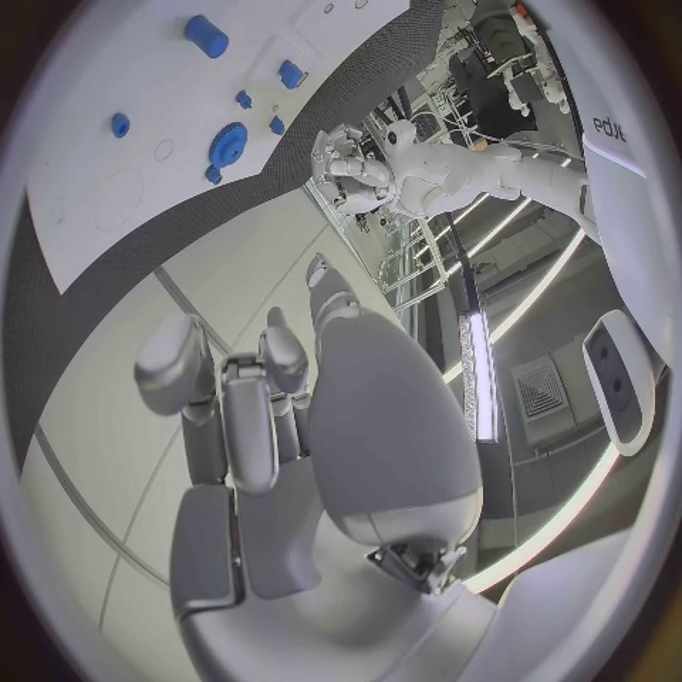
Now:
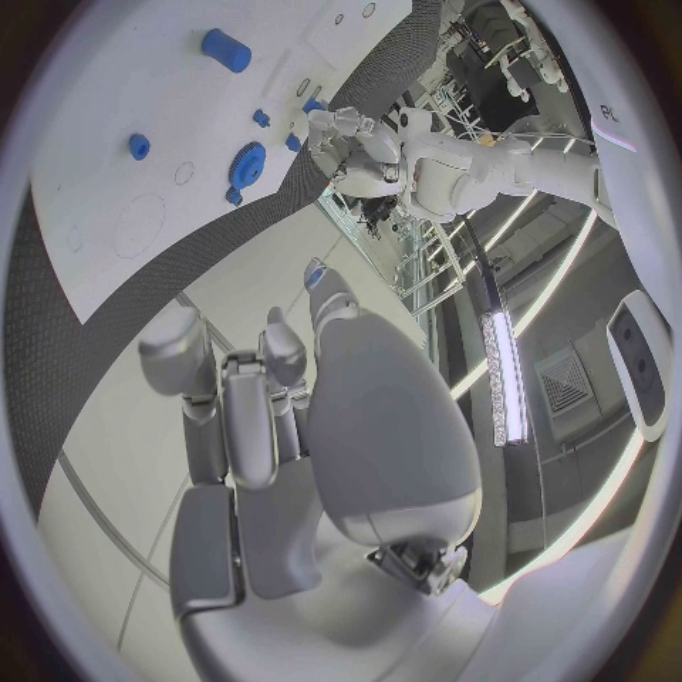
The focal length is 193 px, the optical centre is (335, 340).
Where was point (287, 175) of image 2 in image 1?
[270, 158]
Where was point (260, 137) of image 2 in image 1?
[242, 117]
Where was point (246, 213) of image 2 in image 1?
[226, 192]
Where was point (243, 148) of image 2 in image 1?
[224, 128]
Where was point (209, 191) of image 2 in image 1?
[188, 168]
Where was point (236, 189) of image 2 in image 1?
[216, 168]
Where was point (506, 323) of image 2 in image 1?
[483, 326]
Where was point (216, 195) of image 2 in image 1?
[195, 172]
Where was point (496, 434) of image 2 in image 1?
[466, 432]
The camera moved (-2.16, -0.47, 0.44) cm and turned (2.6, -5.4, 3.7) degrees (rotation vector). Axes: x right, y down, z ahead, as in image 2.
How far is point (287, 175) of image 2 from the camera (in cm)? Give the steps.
Same point in image 1: (270, 158)
Lens distortion: too large to triangulate
Depth by eye ≈ 36.0 cm
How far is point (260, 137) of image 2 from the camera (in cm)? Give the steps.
Same point in image 1: (242, 117)
Lens distortion: too large to triangulate
Depth by eye ≈ 19.3 cm
